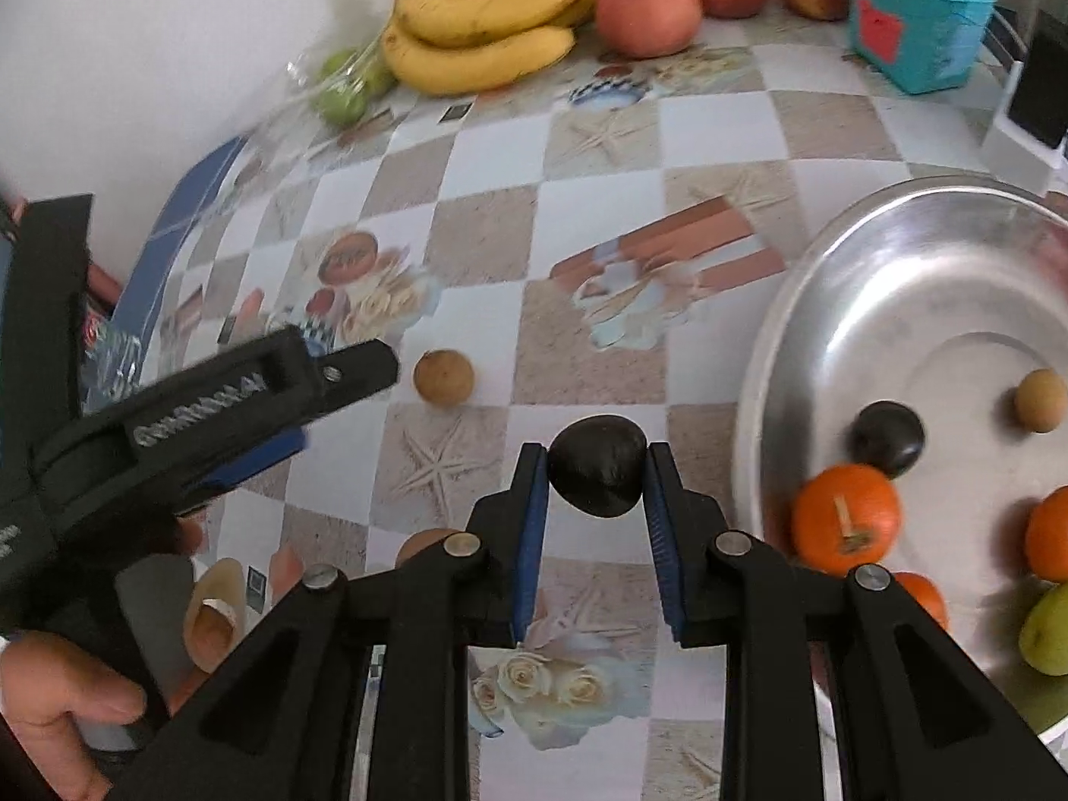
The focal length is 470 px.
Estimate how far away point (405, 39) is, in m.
0.298
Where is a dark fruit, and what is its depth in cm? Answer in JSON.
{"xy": [597, 461], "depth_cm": 11.2}
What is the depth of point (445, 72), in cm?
29.4
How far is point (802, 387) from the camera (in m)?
0.154
